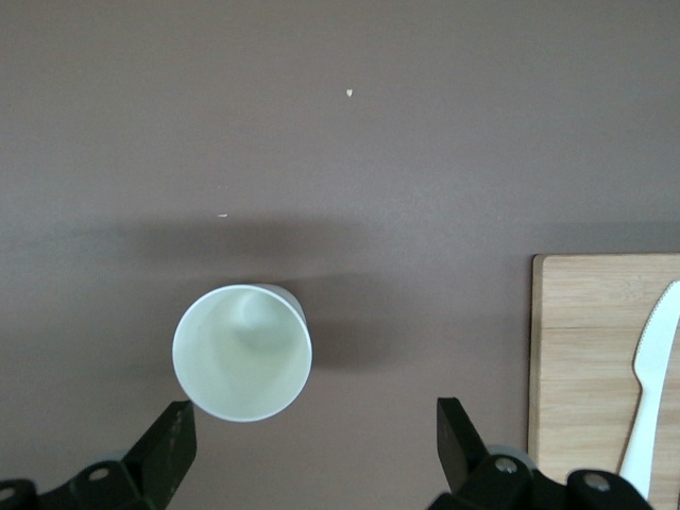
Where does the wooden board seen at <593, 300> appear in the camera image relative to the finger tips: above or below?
above
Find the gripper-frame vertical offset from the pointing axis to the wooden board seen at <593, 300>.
up: 1.4 cm
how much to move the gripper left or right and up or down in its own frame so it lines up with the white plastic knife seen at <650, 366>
right: 23.3 cm, then down: 3.3 cm
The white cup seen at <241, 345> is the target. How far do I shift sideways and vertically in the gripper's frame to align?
left: 6.2 cm, then down: 2.1 cm
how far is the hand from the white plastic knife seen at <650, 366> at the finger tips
approximately 26.5 cm
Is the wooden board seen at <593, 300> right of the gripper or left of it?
right
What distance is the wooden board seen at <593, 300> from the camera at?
approximately 28.9 cm
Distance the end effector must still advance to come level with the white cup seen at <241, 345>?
approximately 13.5 cm
